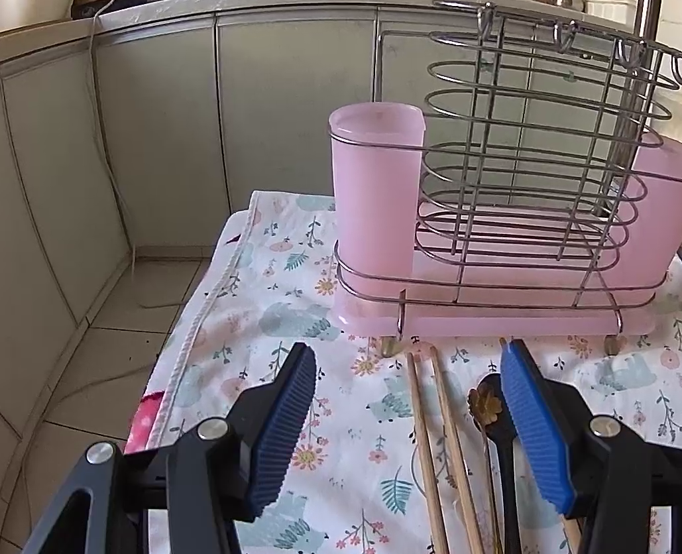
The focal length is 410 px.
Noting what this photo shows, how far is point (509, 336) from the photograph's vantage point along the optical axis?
0.29 meters

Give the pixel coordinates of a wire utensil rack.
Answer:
[520, 174]

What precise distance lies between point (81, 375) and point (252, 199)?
2.507 ft

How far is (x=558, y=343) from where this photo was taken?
0.29 metres

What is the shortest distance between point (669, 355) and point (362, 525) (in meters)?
0.29

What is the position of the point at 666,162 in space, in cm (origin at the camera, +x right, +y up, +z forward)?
(20.8, 7.3, 19.4)

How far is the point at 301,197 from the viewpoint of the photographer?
17.28 inches

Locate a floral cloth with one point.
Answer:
(308, 433)

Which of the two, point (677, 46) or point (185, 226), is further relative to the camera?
point (185, 226)

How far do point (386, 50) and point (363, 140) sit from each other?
0.78m

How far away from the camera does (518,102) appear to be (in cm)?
89.1

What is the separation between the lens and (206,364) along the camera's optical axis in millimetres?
290

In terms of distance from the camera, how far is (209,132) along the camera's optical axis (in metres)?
0.98

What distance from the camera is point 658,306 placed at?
30.4cm

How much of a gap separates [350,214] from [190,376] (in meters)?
0.16

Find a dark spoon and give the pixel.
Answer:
(504,429)

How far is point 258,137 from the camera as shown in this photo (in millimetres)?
985

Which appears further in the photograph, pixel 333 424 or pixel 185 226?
pixel 185 226

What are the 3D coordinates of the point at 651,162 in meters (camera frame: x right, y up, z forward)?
(0.197, 0.072, 0.198)

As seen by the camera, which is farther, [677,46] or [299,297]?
[677,46]
